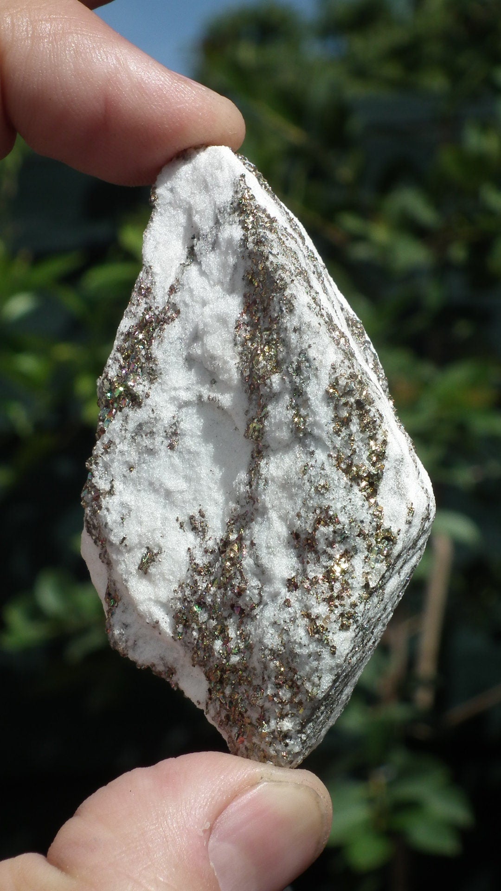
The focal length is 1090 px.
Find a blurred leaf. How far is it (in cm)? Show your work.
Pixel: (428, 832)
Opposite edges: (395, 817), (460, 849)
Size in the image = sqrt((460 - 395)^2 + (849 - 817)^2) = 72 px
Physical size ≈ 4.0 cm
Depth = focal length * physical size / size in the image = 1090 * 4.0 / 72 = 60.6 cm
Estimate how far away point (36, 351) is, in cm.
65.7
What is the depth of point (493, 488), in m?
0.758
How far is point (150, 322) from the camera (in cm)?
44.5
